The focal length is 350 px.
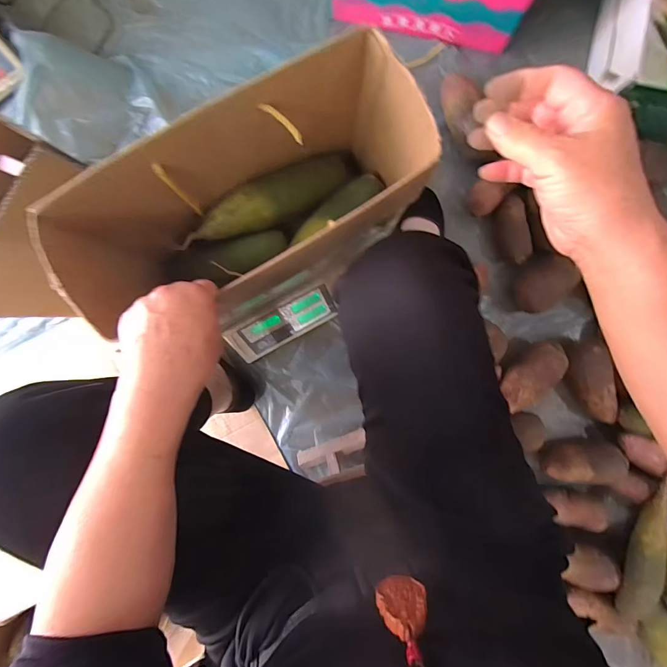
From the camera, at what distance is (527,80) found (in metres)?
0.23

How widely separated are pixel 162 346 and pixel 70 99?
0.70 metres

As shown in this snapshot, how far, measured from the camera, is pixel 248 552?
457 mm

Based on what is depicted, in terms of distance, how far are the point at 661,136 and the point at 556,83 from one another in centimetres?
65.0

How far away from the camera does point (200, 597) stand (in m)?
0.40

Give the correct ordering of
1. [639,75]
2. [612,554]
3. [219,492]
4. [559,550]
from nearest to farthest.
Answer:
[559,550] < [219,492] < [639,75] < [612,554]

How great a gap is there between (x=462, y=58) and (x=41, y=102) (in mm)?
792

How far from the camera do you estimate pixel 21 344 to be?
0.70 meters

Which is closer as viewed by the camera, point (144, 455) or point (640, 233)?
point (640, 233)

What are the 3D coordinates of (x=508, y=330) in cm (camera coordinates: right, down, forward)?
(36.8, -0.7, 72.6)

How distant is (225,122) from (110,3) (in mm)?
653

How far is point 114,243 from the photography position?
389 mm

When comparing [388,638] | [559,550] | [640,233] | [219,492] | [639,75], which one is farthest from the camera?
[639,75]

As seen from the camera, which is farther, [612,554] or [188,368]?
[612,554]

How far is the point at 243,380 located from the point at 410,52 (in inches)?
27.91

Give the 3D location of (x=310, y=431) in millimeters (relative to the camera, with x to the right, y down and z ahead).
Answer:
(-48, 198, 696)

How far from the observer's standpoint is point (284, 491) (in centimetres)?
51.1

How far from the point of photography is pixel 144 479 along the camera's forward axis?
0.24m

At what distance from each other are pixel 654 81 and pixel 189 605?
99.4 cm

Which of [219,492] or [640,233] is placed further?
[219,492]

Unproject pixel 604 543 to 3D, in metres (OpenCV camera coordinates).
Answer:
(0.508, 0.394, 0.643)

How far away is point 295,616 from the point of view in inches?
11.52

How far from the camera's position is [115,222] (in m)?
0.38
